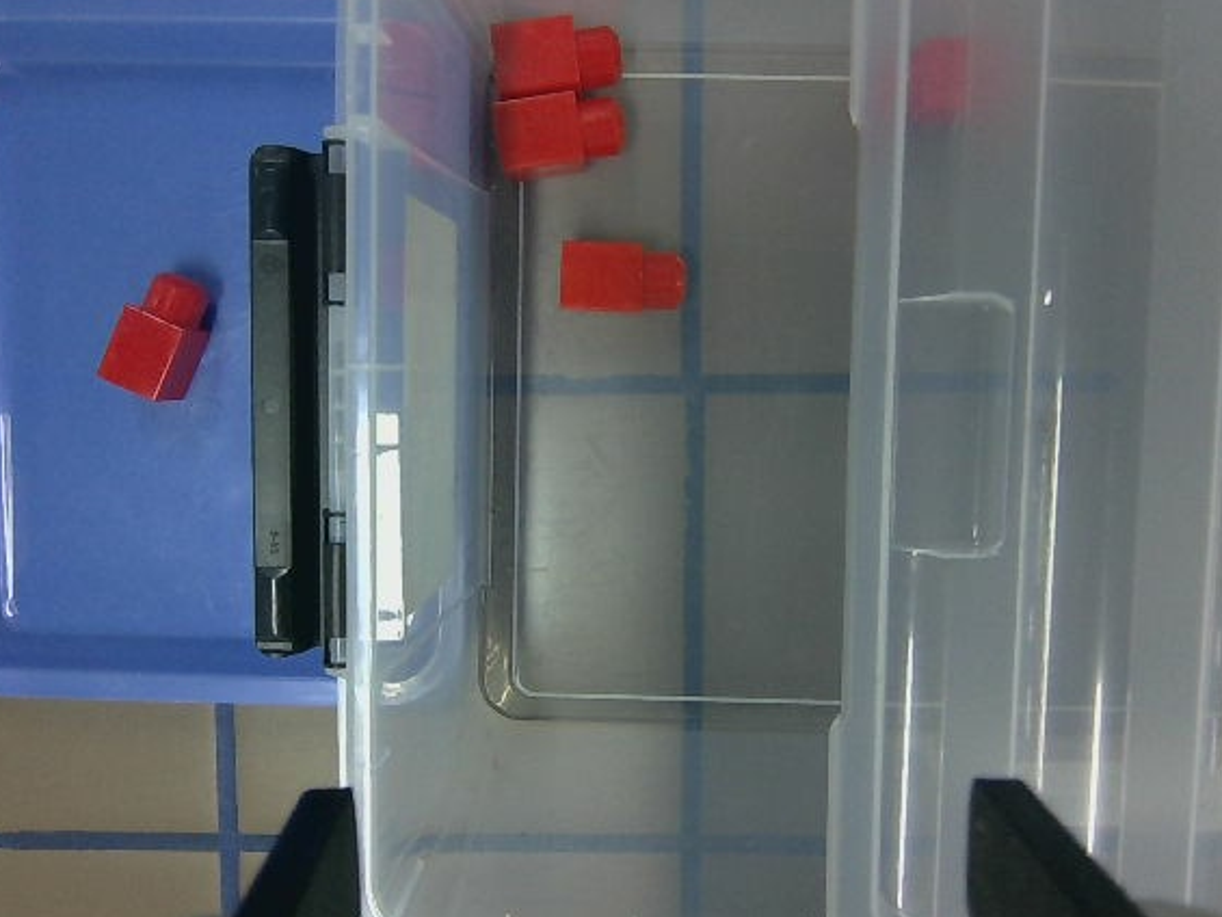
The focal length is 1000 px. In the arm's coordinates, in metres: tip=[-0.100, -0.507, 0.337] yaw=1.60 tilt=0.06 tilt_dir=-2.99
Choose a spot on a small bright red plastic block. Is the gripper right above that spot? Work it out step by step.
Small bright red plastic block: pixel (541, 57)
Spot straight below the gripper: (615, 526)
Offset right in the picture ≈ -0.028 m
Offset up in the picture ≈ 0.215 m
Picture right, in the arm's axes = (cos(yaw), sin(yaw)) = (cos(1.60), sin(1.60)) = (-0.029, 1.000)
Picture up, in the arm's axes = (-sin(yaw), cos(yaw)) = (-1.000, -0.029)
Move = offset right × picture right + offset up × picture up = -0.028 × (-0.029, 1.000) + 0.215 × (-1.000, -0.029) = (-0.214, -0.034) m
New position = tip + move = (-0.100, -0.507) + (-0.214, -0.034) = (-0.314, -0.541) m
Distance to move = √((-0.214)² + (-0.034)²) = 0.217 m
Lined up (within 0.02 m)? 0.217 ≥ 0.02, so no
